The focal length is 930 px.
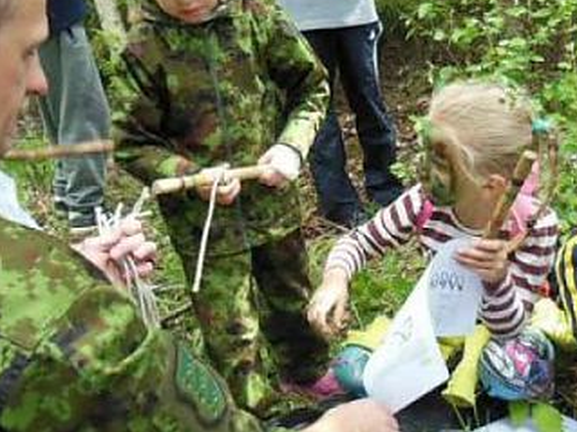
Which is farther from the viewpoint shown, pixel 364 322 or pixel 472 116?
pixel 364 322

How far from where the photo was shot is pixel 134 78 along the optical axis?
2.78 m

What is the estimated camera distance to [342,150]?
4.31 m

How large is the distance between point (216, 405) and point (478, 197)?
1.25 meters

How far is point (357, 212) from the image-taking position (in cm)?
438

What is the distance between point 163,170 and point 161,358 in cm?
139

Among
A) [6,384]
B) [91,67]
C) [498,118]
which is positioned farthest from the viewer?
[91,67]

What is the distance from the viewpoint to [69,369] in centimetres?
123

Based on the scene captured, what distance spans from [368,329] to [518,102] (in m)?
0.90

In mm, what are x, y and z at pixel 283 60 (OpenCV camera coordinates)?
(-15, -482, 2894)

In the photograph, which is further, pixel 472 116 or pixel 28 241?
pixel 472 116

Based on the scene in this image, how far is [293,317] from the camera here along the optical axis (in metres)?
3.12

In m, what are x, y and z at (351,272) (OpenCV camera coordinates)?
(0.18, 0.16, 2.62)

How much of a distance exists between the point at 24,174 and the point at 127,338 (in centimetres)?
507

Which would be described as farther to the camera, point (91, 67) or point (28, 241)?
point (91, 67)

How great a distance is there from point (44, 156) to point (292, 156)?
835mm

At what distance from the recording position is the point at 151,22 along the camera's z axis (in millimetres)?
2751

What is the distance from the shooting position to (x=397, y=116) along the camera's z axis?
615 cm

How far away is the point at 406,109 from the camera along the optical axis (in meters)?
6.23

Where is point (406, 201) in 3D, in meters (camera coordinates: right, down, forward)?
(0.34, -0.04, 2.67)

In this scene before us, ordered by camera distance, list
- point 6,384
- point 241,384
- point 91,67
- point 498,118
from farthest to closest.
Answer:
point 91,67, point 241,384, point 498,118, point 6,384

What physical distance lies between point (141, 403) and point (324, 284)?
51.6 inches

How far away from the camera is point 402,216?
2667 millimetres
